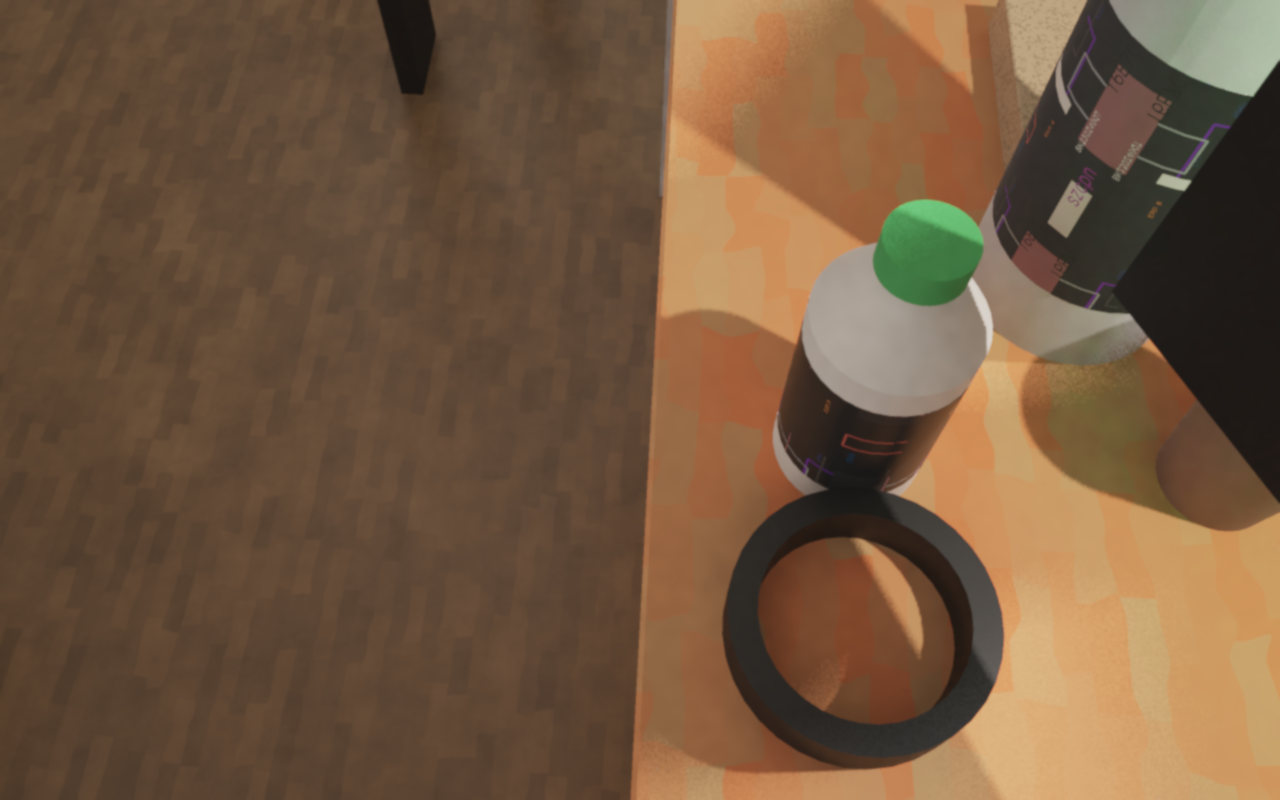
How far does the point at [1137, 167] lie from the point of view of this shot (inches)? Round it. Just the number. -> 13
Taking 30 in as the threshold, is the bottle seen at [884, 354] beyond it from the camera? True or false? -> false
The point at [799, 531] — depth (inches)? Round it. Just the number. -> 15
